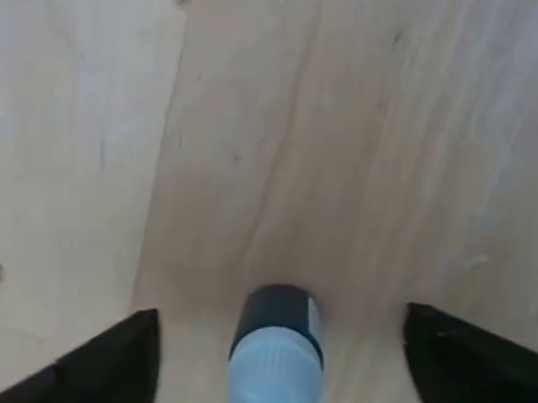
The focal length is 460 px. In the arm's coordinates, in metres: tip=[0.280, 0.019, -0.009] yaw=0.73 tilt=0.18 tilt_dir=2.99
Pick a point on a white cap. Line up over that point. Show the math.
White cap: pixel (276, 378)
Spot straight below the gripper: (279, 317)
Offset right in the picture ≈ 0.001 m
Offset up in the picture ≈ 0.002 m
Picture right, in the arm's axes = (cos(yaw), sin(yaw)) = (cos(0.73), sin(0.73)) = (0.745, 0.667)
Picture up, in the arm's axes = (-sin(yaw), cos(yaw)) = (-0.667, 0.745)
Move = offset right · picture right + offset up · picture up = 0.001 · (0.745, 0.667) + 0.002 · (-0.667, 0.745) = (-0.001, 0.002) m
Goal = tip + move = (0.280, 0.019) + (-0.001, 0.002) = (0.279, 0.021) m
Length of the move = √((-0.001)² + 0.002²) = 0.002 m
Already lined up (within 0.02 m)? 0.002 < 0.02, so yes
